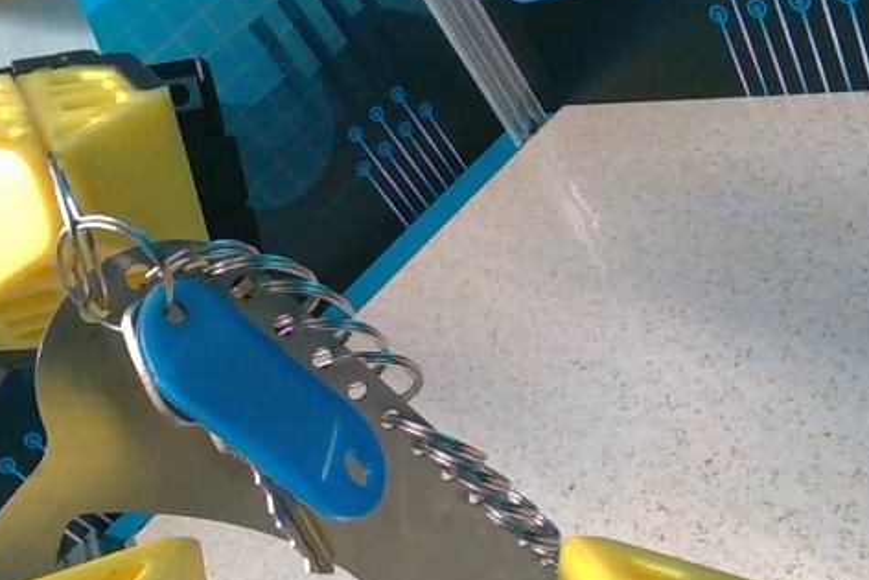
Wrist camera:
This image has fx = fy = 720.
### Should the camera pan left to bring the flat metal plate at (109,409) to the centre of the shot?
yes

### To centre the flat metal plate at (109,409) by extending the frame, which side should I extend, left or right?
left

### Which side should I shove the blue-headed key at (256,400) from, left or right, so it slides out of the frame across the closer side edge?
right

